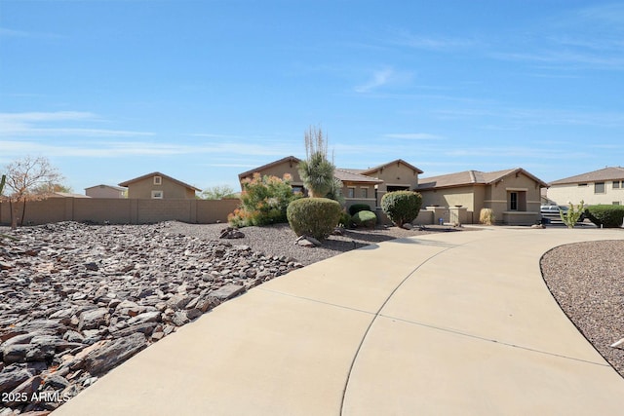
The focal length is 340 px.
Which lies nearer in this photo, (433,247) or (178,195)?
(433,247)

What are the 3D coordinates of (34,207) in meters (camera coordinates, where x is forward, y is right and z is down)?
(19.48, -15.98, -0.06)

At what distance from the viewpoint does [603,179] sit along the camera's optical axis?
3456cm

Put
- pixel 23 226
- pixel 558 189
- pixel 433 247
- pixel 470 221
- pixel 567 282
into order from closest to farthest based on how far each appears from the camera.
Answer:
pixel 567 282, pixel 433 247, pixel 23 226, pixel 470 221, pixel 558 189

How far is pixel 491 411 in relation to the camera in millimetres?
2973

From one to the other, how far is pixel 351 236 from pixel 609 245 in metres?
9.13

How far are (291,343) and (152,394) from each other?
62.6 inches

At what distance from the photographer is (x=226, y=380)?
10.9ft

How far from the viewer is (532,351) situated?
4.15 m

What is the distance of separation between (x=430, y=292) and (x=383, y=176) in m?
22.9

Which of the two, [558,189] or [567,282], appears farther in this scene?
[558,189]

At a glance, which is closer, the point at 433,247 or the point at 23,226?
the point at 433,247

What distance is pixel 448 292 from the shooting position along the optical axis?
6.29 metres

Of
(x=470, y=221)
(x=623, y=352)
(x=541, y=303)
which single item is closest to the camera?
(x=623, y=352)

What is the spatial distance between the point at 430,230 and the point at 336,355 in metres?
14.6

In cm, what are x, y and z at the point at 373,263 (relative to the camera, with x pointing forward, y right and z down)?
(841, 154, 138)

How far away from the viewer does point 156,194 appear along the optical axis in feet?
89.9

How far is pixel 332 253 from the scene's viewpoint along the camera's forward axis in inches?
376

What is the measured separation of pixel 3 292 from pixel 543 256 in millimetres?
12821

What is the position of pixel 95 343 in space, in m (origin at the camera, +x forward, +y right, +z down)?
(4.04, -2.59, 1.62)

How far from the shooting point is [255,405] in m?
2.95

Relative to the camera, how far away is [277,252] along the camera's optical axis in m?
9.17

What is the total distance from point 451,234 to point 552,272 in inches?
297
